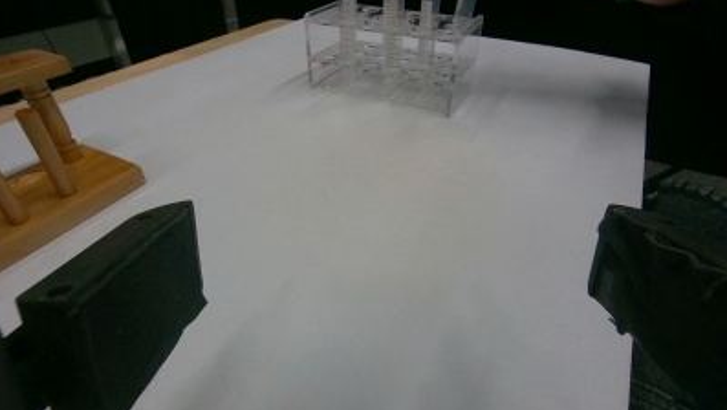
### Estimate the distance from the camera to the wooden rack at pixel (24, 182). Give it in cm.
25.6

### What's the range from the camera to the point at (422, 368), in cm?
17.5

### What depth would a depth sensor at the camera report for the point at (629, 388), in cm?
16.9

